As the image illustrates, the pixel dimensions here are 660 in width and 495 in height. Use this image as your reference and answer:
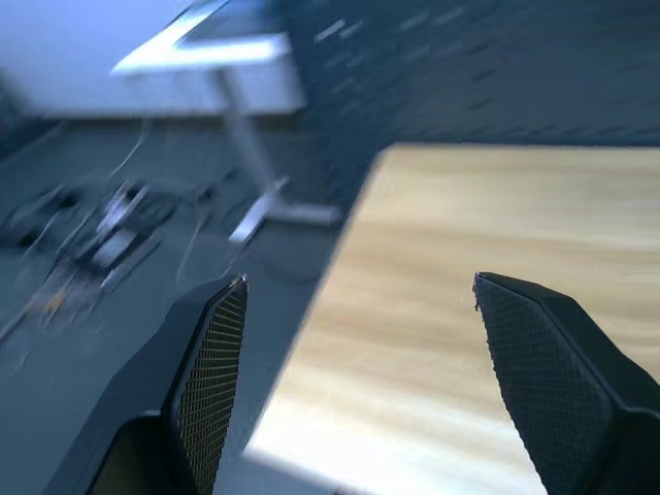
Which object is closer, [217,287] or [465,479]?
[217,287]

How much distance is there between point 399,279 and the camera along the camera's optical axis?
0.960 feet

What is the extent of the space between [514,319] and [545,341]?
0.012 m

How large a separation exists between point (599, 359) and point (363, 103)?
391 mm

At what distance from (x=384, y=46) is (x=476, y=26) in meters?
0.082

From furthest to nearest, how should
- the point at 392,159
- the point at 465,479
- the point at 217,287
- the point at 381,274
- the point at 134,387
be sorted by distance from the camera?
the point at 392,159
the point at 381,274
the point at 465,479
the point at 217,287
the point at 134,387

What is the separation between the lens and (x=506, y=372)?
0.290 feet

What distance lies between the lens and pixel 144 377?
0.063m

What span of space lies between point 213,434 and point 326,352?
19.9 cm

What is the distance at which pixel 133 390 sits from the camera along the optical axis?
61 millimetres

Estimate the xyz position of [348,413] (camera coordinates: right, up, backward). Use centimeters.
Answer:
(1.0, -9.6, -23.7)

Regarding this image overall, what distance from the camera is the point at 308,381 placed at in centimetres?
25.7

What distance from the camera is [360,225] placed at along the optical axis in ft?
1.116

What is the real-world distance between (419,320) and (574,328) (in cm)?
20.0

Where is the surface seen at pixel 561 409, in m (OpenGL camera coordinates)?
(0.039, -0.027, -0.068)

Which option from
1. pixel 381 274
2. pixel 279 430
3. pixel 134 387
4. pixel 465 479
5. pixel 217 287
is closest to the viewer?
pixel 134 387

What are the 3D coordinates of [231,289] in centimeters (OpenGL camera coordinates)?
(-2.2, -0.9, -8.9)

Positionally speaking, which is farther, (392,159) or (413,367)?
(392,159)

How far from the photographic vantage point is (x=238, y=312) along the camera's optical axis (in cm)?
9.5

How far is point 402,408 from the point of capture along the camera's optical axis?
231 millimetres

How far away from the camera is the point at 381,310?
27.9 cm

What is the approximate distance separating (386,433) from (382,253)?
13.4 cm

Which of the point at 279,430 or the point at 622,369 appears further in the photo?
the point at 279,430
